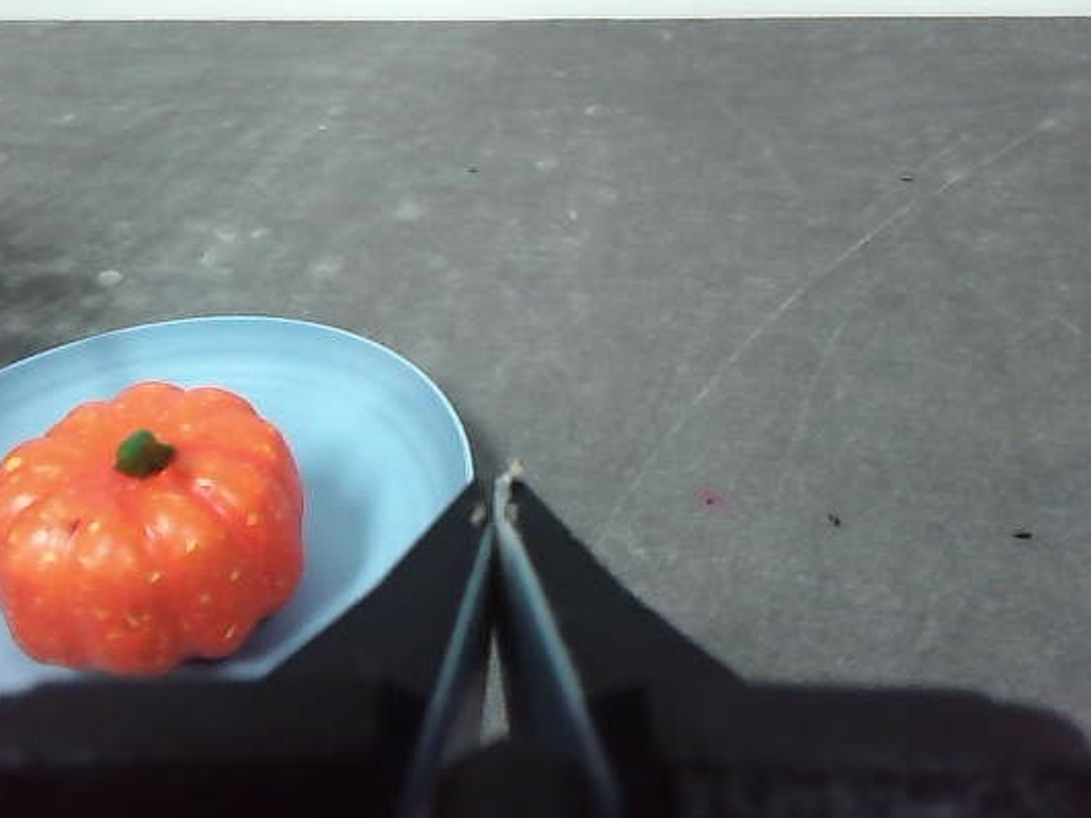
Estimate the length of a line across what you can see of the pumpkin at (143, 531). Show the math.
Physical size ≈ 7.5 cm
Endpoints: (107, 400), (180, 664)
Size in pixels = √((180 − 107)² + (664 − 400)²) = 274 px
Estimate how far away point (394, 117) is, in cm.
58.2
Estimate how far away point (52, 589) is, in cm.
21.5
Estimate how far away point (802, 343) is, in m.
0.357
